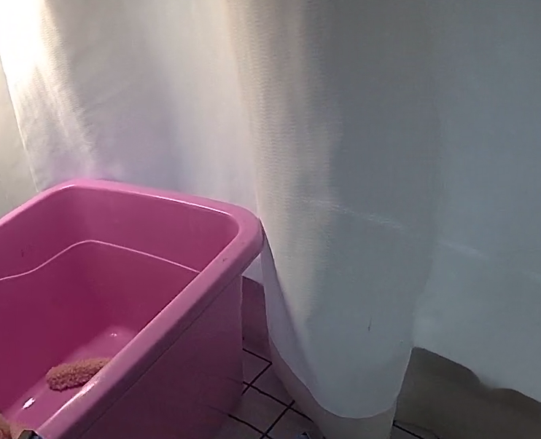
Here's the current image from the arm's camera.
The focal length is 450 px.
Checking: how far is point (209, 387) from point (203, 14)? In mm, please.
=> Roughly 295 mm
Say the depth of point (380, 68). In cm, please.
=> Roughly 19.4 cm
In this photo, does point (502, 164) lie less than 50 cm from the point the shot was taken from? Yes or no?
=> Yes
